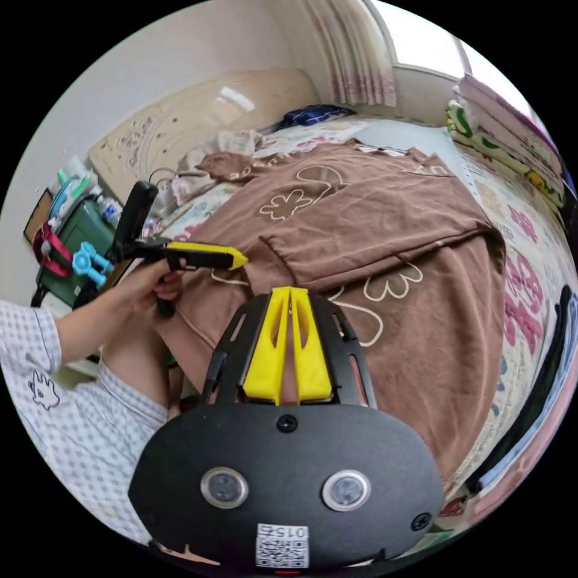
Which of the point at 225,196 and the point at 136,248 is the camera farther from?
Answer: The point at 225,196 is further away.
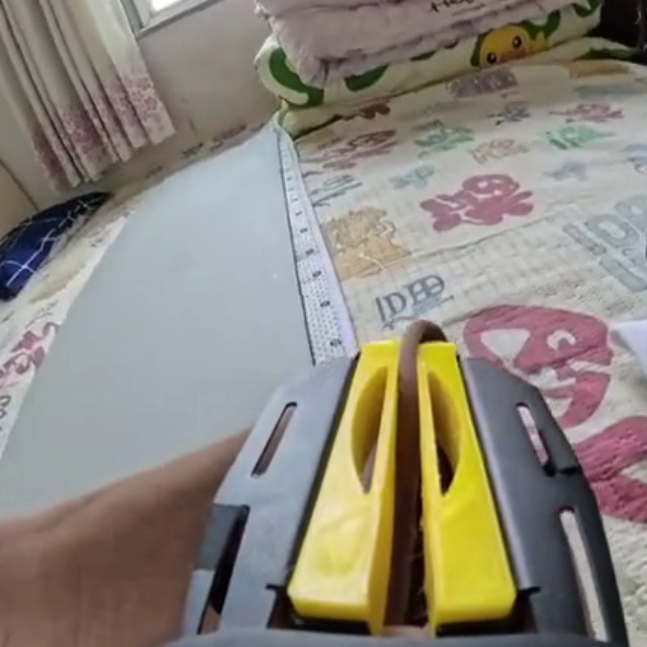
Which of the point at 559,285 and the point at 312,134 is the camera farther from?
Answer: The point at 312,134 is further away.
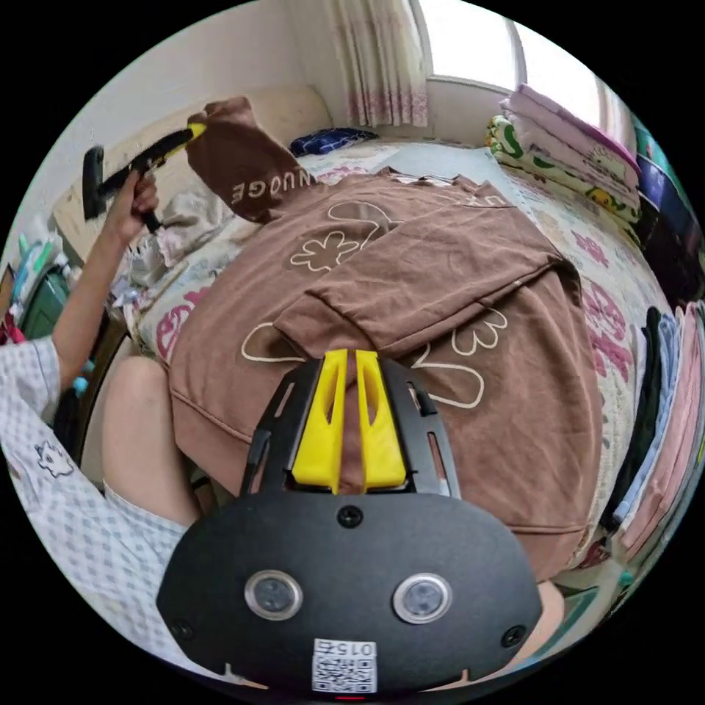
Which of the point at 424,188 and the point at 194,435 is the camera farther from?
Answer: The point at 424,188 is further away.
